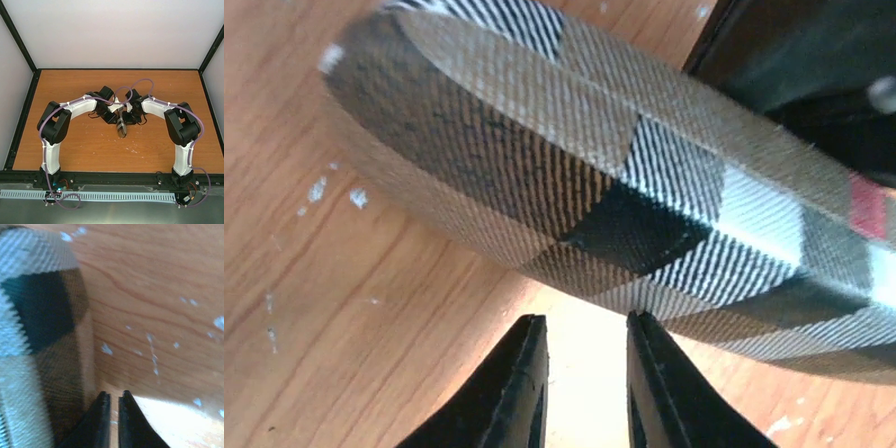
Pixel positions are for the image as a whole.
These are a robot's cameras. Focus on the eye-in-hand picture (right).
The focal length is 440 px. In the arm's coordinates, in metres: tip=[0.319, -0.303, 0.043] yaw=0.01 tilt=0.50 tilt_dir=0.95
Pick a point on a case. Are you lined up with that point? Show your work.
Case: at (596, 168)
Where the gripper would land: (554, 302)
Error right in the image: about -0.010 m (as if seen from straight overhead; perspective puts the point's pixel right of the landing spot)
Error up in the image: about 0.037 m
Image right, in the arm's axes = (cos(yaw), sin(yaw)) = (cos(0.01), sin(0.01)) = (1.000, 0.010)
Image up, in the arm's axes = (-sin(yaw), cos(yaw)) = (-0.010, 1.000)
Move = error right * image right + error up * image up = -0.010 * (1.000, 0.010) + 0.037 * (-0.010, 1.000) = (-0.010, 0.037) m
New position = tip + move = (0.319, -0.303) + (-0.010, 0.037) = (0.309, -0.266) m
Distance to move = sqrt((-0.010)^2 + 0.037^2) = 0.038 m
Lined up (within 0.02 m)? 0.038 >= 0.02, so no
